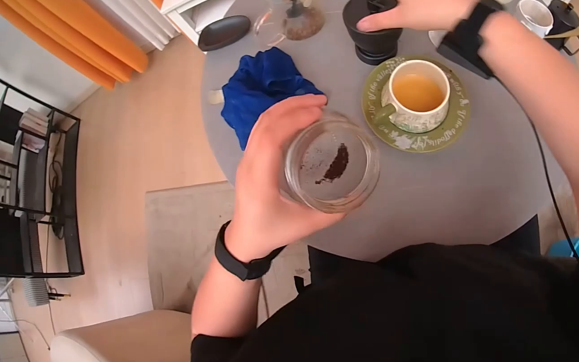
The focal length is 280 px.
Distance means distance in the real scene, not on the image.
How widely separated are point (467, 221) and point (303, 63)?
0.379 metres

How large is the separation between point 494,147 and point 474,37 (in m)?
0.235

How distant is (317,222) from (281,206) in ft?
0.120

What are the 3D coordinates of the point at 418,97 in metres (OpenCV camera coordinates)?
(0.182, -0.122, 0.356)

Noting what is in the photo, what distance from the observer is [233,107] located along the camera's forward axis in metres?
0.409

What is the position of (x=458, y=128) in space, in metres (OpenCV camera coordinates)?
(0.238, -0.076, 0.338)

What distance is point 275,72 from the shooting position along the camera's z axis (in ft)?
1.355

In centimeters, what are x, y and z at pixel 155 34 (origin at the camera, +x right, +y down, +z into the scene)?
(-81.9, -79.4, 129.1)

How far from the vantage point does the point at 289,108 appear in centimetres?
20.7

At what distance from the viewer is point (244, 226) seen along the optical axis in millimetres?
236

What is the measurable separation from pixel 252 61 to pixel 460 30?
0.322 m

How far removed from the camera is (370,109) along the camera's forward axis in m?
0.382

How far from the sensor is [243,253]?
254 millimetres

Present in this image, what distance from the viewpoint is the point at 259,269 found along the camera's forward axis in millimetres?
273

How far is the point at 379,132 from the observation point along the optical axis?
37.0 cm

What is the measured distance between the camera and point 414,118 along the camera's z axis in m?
0.331
